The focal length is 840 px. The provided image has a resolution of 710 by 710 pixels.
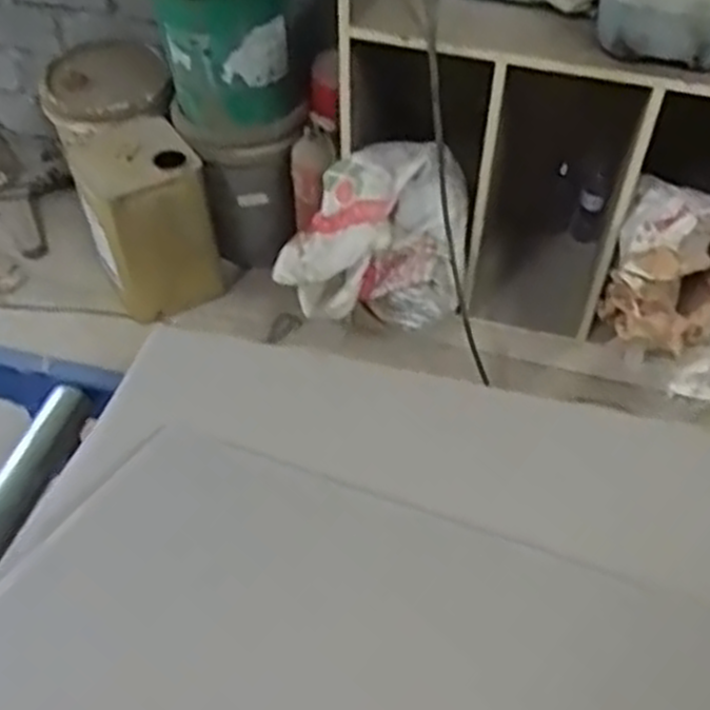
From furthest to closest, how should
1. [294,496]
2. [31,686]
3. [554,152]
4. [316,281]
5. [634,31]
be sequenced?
[554,152] > [316,281] > [634,31] > [294,496] > [31,686]

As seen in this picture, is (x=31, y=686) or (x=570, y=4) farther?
(x=570, y=4)

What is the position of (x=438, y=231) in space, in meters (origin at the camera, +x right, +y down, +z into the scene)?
(0.169, -0.243, 1.701)

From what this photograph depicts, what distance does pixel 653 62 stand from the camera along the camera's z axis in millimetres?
1447

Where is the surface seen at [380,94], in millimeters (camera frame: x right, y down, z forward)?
(51, -485, 1634)

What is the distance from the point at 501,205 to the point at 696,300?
1.934 feet

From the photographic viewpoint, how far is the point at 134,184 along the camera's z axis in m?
1.877

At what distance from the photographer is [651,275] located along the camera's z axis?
59.33 inches

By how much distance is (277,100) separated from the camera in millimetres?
2077

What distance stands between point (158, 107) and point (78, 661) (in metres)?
1.651

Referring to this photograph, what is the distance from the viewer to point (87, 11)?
2227 mm

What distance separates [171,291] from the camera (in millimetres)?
2107

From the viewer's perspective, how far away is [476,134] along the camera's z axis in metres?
1.586

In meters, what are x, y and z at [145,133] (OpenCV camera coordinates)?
(-0.454, -0.479, 1.920)

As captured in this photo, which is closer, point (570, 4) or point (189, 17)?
point (570, 4)

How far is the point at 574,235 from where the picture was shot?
2.047 metres

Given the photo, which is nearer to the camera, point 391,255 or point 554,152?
point 391,255

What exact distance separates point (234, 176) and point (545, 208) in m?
0.737

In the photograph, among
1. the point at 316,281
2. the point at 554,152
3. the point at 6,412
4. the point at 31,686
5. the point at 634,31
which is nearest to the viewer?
the point at 31,686

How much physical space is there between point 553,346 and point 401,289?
411 millimetres

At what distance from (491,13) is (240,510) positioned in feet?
4.054

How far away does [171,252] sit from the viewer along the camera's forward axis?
2.016m

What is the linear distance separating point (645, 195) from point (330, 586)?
4.001 ft
